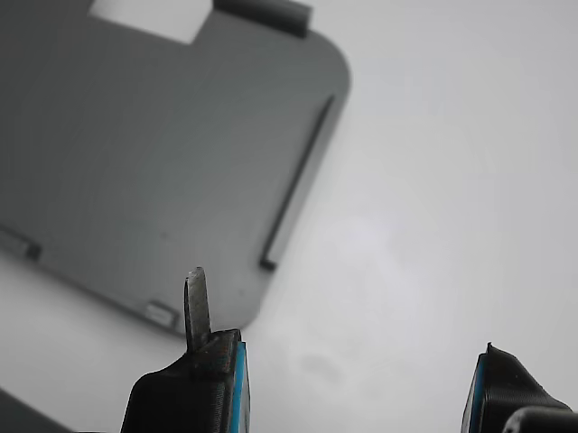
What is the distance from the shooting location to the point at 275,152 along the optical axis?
0.963ft

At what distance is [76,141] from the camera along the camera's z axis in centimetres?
28.6

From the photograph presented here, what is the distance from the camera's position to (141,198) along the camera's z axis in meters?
0.283

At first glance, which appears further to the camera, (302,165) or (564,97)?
(564,97)

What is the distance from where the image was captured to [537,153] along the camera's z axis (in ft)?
1.201

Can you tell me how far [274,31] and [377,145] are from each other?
0.300 feet

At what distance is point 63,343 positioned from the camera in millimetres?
312

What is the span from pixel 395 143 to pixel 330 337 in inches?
4.65

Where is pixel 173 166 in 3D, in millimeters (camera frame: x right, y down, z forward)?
(-59, -30, 288)

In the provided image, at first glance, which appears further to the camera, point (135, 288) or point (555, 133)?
point (555, 133)

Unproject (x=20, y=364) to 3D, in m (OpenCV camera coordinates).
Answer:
(-0.156, 0.075, 0.306)

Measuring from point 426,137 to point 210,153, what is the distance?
13.7 cm

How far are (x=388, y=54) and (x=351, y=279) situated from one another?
14.3 centimetres

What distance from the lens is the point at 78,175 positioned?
0.925 feet

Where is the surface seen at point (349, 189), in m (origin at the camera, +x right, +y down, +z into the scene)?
(0.028, -0.023, 0.348)

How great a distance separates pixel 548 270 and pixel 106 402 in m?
0.267

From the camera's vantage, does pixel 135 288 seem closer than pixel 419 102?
Yes

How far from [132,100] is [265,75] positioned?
6.8 centimetres

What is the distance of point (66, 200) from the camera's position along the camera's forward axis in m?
0.278

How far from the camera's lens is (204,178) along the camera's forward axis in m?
0.288

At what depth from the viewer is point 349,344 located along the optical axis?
32.8cm
